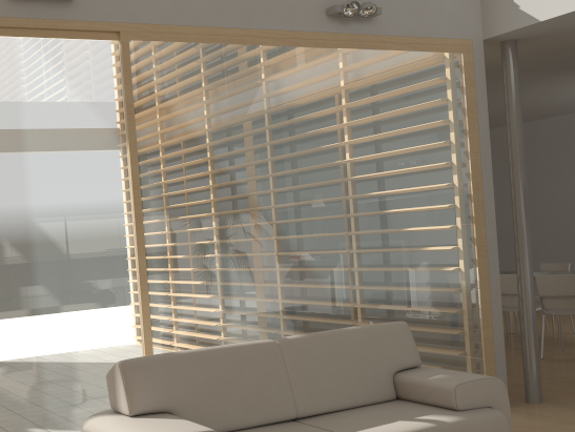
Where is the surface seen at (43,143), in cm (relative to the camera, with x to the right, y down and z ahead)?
(-137, -40, 524)

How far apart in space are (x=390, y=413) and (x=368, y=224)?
5.71 ft

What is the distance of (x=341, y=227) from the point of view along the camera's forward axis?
20.2ft

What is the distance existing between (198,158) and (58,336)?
1350 mm

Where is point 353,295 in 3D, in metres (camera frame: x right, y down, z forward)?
(0.44, 0.53, 6.18)

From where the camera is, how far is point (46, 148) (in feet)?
17.2

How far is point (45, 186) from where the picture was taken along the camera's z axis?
5231 millimetres

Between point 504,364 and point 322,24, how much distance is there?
110 inches

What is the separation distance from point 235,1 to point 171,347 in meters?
2.17

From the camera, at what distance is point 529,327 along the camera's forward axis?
6.87 meters

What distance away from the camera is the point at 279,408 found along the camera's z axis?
4.80 meters

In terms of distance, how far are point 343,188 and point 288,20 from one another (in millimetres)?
1143

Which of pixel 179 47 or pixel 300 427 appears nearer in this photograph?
pixel 300 427

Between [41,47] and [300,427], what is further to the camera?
[41,47]

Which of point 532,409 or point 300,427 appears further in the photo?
point 532,409

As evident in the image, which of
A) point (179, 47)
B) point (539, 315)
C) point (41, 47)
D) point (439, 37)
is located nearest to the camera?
point (41, 47)

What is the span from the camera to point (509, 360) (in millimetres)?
9038

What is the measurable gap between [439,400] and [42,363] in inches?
86.2

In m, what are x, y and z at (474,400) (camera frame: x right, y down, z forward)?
(0.97, 0.96, 4.81)

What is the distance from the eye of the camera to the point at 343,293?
6.14 meters

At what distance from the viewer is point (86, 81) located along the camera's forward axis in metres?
5.38

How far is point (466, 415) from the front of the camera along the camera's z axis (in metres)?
4.68

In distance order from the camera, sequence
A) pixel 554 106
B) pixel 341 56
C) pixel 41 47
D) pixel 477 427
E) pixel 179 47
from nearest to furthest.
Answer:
pixel 477 427 < pixel 41 47 < pixel 179 47 < pixel 341 56 < pixel 554 106
